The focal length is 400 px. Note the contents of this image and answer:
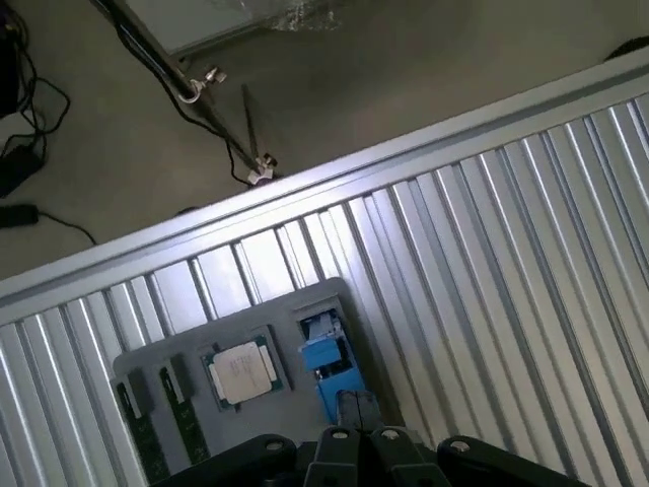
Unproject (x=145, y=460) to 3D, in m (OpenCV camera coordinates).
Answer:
(-0.136, 0.162, 0.302)

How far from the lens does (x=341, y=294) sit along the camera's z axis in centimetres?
33.0

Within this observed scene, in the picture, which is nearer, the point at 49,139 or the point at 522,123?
the point at 522,123

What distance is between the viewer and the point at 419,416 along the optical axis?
1.081 ft

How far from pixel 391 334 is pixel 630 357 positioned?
0.662ft

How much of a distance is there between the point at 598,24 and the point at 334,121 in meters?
0.864

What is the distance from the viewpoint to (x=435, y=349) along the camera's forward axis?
0.331 meters

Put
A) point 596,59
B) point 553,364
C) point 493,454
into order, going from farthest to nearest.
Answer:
point 596,59 > point 553,364 > point 493,454

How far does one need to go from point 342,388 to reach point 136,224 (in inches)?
46.74

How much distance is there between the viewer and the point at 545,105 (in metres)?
0.342

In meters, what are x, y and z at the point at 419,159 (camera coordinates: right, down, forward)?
(0.081, -0.075, 0.339)

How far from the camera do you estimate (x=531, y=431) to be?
0.328 m

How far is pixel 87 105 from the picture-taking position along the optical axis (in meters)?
1.226

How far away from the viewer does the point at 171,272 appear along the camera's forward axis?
1.108 feet

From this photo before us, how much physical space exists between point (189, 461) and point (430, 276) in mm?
237

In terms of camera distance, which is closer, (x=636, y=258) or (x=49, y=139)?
(x=636, y=258)

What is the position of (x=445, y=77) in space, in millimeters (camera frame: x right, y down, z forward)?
(372, -520, 1211)

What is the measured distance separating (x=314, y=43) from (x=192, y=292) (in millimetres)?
1114

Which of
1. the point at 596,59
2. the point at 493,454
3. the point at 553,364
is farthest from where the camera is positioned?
the point at 596,59

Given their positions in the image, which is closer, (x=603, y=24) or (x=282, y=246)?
(x=282, y=246)

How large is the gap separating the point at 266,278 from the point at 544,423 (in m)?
0.261

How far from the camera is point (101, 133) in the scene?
121.9cm

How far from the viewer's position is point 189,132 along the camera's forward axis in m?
1.218
